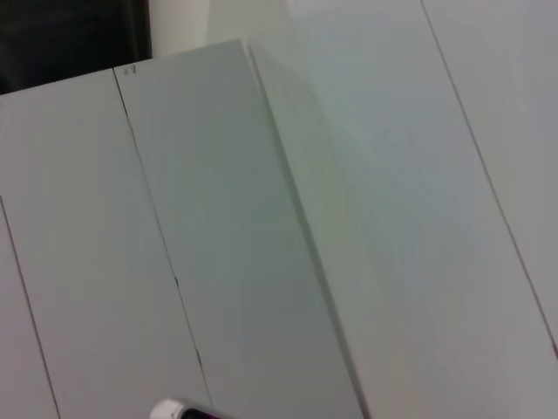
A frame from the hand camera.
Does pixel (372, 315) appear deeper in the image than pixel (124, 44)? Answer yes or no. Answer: no
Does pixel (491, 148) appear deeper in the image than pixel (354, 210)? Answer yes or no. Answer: no
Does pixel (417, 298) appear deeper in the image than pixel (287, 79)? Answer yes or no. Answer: no
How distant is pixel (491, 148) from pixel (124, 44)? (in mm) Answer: 3308 mm or so.
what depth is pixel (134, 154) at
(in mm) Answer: Close to 1442 mm.
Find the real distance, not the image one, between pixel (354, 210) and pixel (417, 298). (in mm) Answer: It's about 244 mm.
